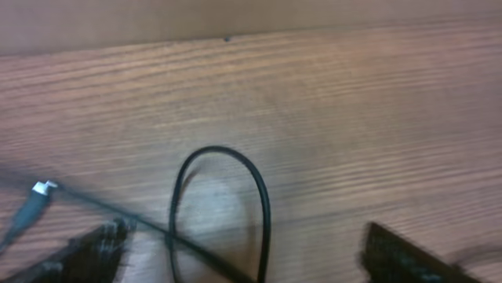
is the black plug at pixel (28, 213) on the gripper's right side No.
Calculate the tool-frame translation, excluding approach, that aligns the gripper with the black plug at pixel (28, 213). Left: 14.6 centimetres, down: 4.2 centimetres.
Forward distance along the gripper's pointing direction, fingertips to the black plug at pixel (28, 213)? 5.9 centimetres.
